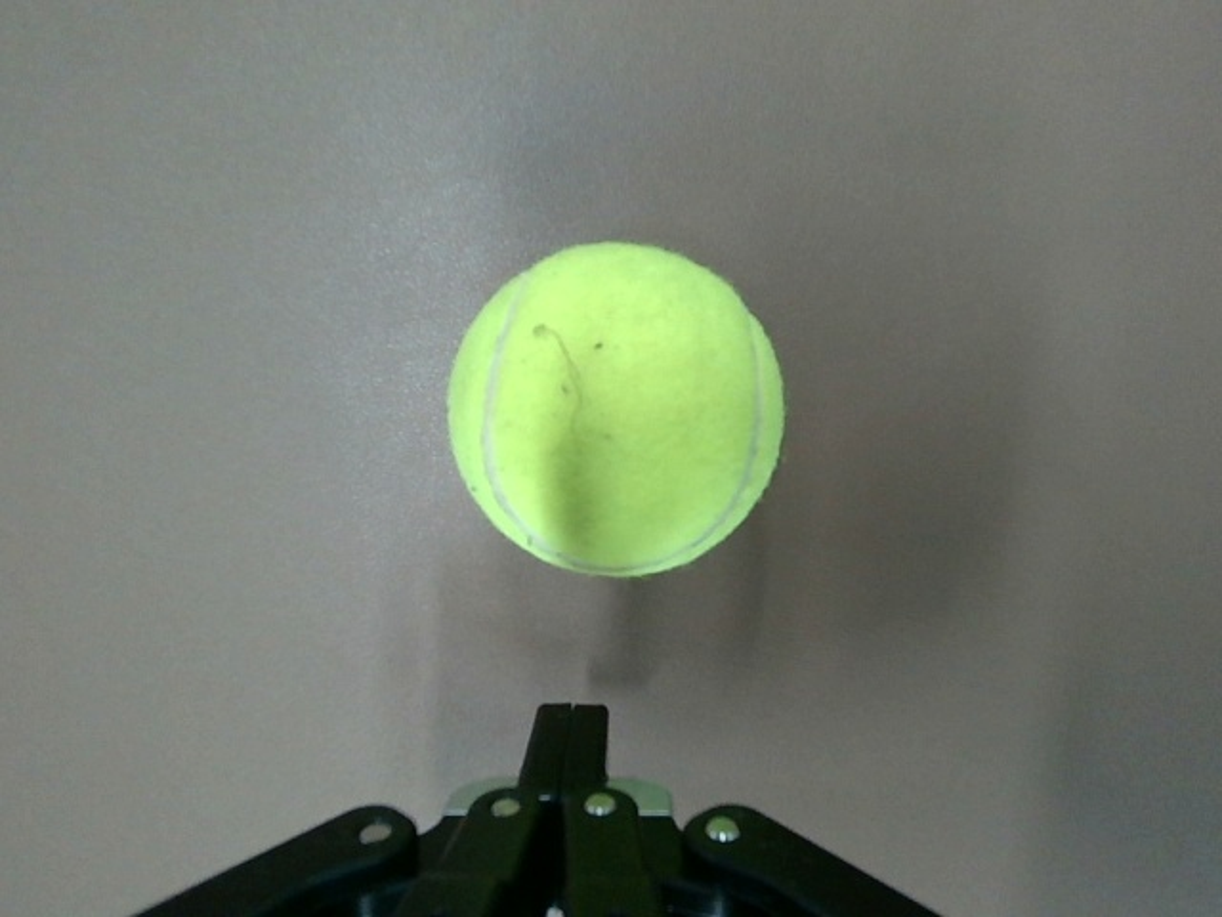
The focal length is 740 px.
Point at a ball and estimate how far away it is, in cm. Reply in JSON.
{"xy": [615, 409], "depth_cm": 11.5}
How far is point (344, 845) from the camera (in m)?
0.106
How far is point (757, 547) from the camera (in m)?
0.175
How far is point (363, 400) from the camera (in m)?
0.170
